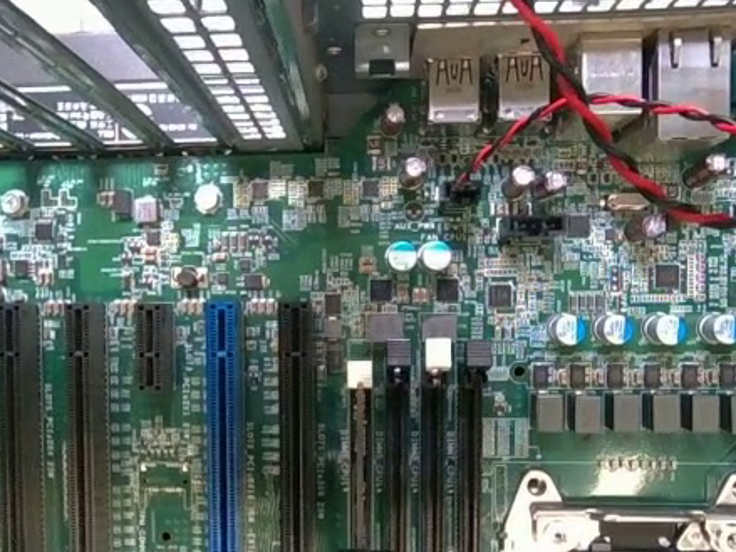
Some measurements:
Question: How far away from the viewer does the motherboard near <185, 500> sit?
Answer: I'd say 187 mm.

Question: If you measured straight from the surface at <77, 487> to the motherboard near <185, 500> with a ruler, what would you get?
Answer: roughly 31 mm

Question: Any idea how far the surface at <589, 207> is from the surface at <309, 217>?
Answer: 79 mm or so.

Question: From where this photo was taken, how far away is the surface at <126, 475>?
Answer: About 187 mm.

